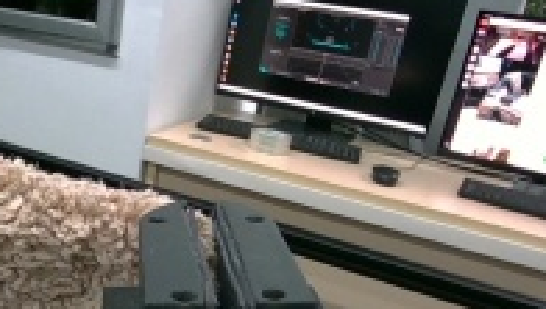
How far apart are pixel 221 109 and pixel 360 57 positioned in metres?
0.46

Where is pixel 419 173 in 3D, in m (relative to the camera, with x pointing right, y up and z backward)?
(0.355, -0.054, -1.629)

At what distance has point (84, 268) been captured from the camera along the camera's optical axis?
5.56 inches

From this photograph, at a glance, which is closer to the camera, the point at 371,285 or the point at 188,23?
the point at 371,285

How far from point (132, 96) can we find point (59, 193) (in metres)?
1.38

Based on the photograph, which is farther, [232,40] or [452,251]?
[232,40]

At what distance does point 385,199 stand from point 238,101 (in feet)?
2.54

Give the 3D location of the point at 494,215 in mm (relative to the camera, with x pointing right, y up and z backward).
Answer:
(456, -135, -1395)

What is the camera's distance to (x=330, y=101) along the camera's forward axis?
1796mm

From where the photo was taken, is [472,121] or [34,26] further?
[472,121]

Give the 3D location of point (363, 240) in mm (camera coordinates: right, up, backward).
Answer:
(190, -191, -1375)

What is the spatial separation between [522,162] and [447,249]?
1.367 feet

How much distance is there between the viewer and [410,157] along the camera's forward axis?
180.8 centimetres

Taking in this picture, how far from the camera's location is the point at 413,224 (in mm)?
1327

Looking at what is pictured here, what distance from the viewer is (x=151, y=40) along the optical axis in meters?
1.45

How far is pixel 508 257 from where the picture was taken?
1300mm

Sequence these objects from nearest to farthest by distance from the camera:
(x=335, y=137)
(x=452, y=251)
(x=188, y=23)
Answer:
(x=452, y=251) < (x=188, y=23) < (x=335, y=137)

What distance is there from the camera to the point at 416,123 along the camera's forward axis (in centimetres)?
173.6

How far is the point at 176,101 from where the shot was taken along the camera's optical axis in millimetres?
1638

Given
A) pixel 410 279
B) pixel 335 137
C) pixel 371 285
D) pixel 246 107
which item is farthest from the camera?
pixel 246 107

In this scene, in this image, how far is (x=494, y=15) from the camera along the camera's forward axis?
160.9 cm

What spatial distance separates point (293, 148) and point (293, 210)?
0.28 metres

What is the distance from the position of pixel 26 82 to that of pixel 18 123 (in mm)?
121
